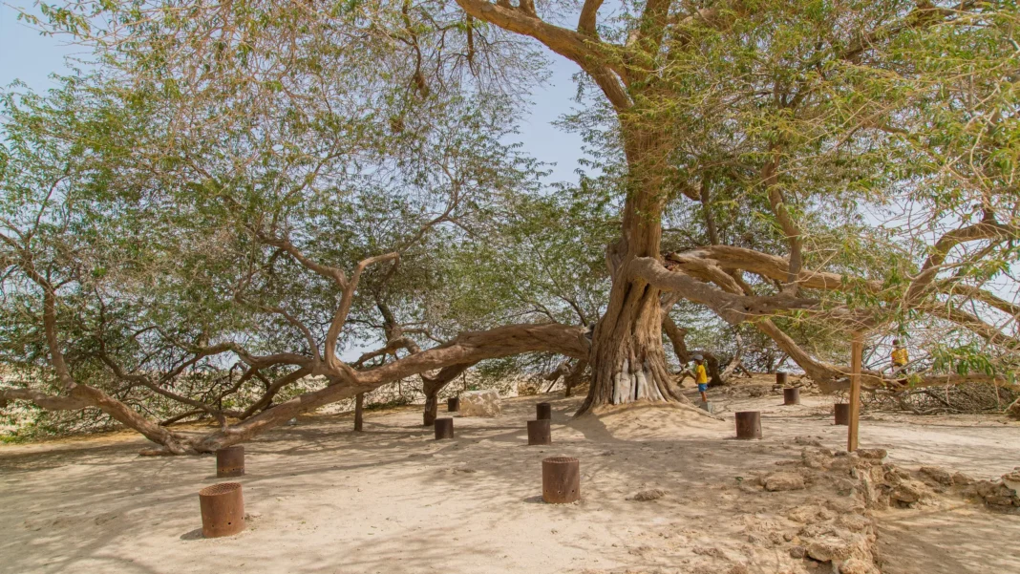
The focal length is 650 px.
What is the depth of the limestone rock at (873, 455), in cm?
587.9
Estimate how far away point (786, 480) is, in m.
5.117
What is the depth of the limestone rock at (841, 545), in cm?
390.6
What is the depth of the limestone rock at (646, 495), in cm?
522.3
